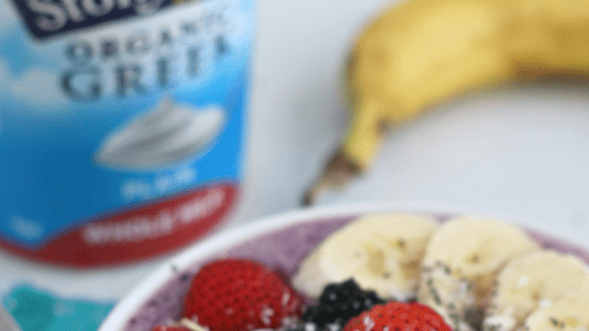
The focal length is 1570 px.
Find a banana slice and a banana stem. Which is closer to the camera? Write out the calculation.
Banana slice: pixel (369, 256), depth ≈ 40.0 cm
Banana stem: pixel (350, 154), depth ≈ 49.5 cm
Comparison: 40.0 < 49.5
Answer: banana slice
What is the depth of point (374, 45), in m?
0.53
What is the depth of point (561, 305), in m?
0.38
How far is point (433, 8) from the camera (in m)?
0.53
